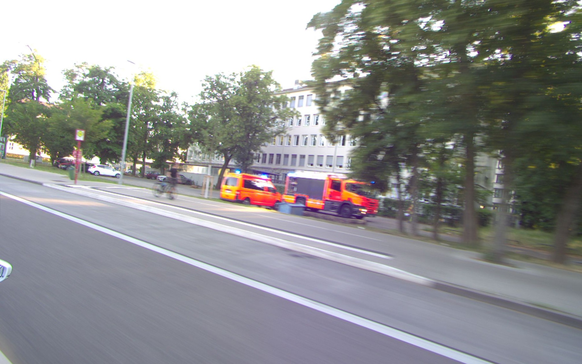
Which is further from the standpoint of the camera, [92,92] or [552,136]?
[92,92]

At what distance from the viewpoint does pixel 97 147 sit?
131ft

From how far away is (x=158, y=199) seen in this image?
14144mm

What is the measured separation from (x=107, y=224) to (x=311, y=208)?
60.6 feet

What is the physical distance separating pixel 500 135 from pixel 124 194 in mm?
15735

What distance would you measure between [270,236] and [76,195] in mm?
10922

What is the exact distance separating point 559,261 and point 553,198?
10.0 metres

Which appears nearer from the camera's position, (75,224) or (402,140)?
(75,224)

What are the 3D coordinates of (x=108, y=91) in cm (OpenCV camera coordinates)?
(-2563, -1323, 4181)

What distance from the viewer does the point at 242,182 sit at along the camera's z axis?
62.8ft

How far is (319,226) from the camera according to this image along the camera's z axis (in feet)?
38.0

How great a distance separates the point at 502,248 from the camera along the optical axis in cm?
852

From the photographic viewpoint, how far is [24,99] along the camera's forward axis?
4650cm

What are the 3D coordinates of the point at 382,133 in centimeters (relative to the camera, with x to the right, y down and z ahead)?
(382, -231, 1261)

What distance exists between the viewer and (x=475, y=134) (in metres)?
8.87

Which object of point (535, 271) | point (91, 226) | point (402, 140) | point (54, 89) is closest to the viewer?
point (91, 226)

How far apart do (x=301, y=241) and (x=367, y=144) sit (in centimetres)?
708

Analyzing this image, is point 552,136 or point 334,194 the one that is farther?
point 334,194

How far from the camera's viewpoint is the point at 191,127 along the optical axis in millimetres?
40532

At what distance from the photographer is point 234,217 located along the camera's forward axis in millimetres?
11223

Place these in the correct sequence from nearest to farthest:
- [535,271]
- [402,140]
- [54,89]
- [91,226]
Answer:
1. [91,226]
2. [535,271]
3. [402,140]
4. [54,89]

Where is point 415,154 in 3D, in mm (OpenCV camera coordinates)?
(5122, -1435, 12447)

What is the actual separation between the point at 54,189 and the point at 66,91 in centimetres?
4619
